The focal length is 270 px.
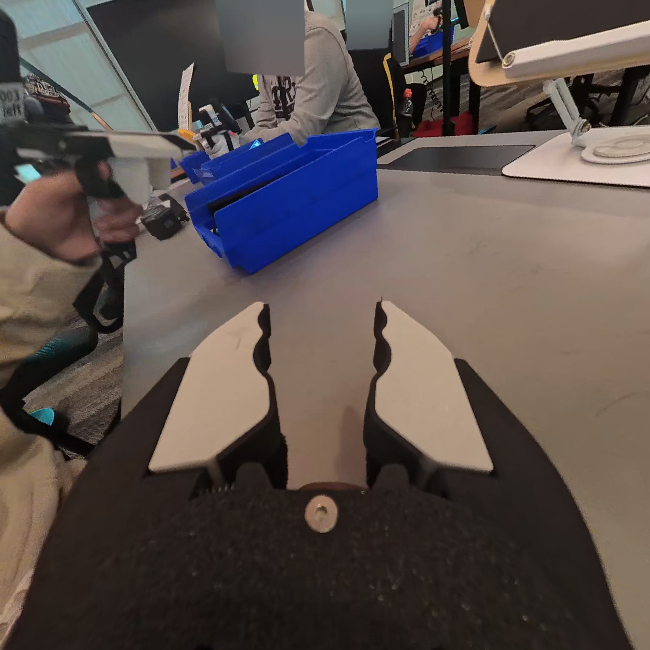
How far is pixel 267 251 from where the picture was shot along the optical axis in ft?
1.347

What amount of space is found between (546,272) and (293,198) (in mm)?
315

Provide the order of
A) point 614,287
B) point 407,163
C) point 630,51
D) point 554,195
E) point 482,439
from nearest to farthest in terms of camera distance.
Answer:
point 482,439, point 614,287, point 630,51, point 554,195, point 407,163

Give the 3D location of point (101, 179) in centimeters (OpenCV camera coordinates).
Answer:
(-21.0, -13.7, 25.7)

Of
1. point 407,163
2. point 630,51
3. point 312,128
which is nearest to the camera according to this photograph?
point 630,51

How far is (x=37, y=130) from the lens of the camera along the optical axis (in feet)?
0.772

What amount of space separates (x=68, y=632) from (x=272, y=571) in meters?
0.028

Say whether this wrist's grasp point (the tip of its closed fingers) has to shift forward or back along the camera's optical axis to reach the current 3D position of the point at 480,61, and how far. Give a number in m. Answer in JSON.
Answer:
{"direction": "forward", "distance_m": 0.188}

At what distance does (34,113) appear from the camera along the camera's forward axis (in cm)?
85.4

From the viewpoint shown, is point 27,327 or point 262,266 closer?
point 27,327

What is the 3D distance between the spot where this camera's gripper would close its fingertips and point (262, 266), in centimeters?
30.2

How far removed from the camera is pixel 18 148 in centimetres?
24.1

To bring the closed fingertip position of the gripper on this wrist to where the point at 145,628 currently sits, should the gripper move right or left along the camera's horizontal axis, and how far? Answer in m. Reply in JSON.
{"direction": "left", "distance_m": 0.024}

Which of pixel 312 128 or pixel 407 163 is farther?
pixel 312 128

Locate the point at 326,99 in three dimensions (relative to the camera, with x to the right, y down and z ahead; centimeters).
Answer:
(0.7, -84.9, 102.6)

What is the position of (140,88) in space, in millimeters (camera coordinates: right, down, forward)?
(-1868, -2393, 2764)

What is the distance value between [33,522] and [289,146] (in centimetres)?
63.7

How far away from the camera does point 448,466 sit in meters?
0.061

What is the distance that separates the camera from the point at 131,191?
27.0 cm

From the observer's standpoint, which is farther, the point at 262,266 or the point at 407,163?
the point at 407,163

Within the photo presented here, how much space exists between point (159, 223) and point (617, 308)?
887 mm

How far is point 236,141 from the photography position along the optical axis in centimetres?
110.4

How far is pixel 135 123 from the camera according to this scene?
12.719 ft

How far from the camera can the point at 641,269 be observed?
0.217 metres

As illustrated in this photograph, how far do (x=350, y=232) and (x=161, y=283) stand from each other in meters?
0.362

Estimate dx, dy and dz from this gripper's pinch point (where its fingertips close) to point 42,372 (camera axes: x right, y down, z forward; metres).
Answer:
(-0.359, 0.070, 0.203)

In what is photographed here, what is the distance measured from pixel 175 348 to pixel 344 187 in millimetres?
339
